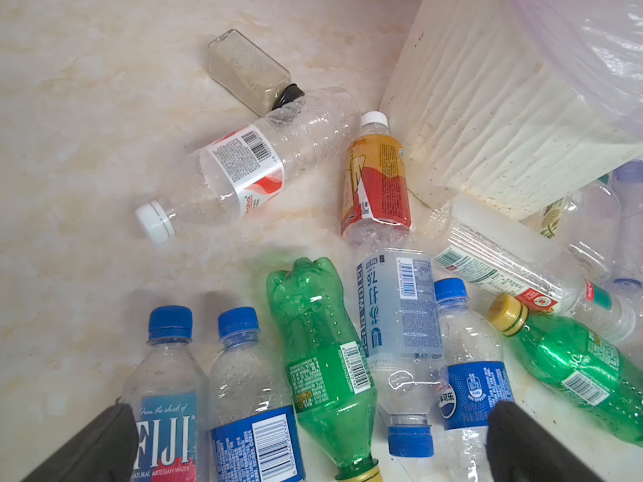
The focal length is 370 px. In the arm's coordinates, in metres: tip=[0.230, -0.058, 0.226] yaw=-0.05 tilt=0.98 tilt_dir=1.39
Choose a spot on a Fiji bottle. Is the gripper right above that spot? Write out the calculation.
Fiji bottle: pixel (166, 416)
Going straight down, the gripper lands at: (259, 432)
Gap right in the image ≈ -0.057 m
Gap up in the image ≈ 0.007 m
Image right, in the arm's axes = (cos(yaw), sin(yaw)) = (cos(-0.05), sin(-0.05)) = (0.999, -0.050)
Image up, in the arm's axes = (-sin(yaw), cos(yaw)) = (0.050, 0.999)
Move = gap right * image right + gap up * image up = -0.057 * (0.999, -0.050) + 0.007 * (0.050, 0.999) = (-0.057, 0.010) m
Target = tip + move = (0.230, -0.058) + (-0.057, 0.010) = (0.173, -0.048) m
Distance to move = sqrt((-0.057)^2 + 0.010^2) = 0.058 m
Lined up (within 0.02 m)? 0.058 >= 0.02, so no
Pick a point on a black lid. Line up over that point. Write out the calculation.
Black lid: pixel (288, 96)
Going straight down, the gripper lands at: (259, 432)
Gap right in the image ≈ 0.014 m
Gap up in the image ≈ 0.283 m
Image right, in the arm's axes = (cos(yaw), sin(yaw)) = (cos(-0.05), sin(-0.05)) = (0.999, -0.050)
Image up, in the arm's axes = (-sin(yaw), cos(yaw)) = (0.050, 0.999)
Move = gap right * image right + gap up * image up = 0.014 * (0.999, -0.050) + 0.283 * (0.050, 0.999) = (0.028, 0.282) m
Target = tip + move = (0.230, -0.058) + (0.028, 0.282) = (0.258, 0.224) m
Distance to move = sqrt(0.028^2 + 0.282^2) = 0.283 m
Lined up to begin with (within 0.02 m)? 0.283 >= 0.02, so no
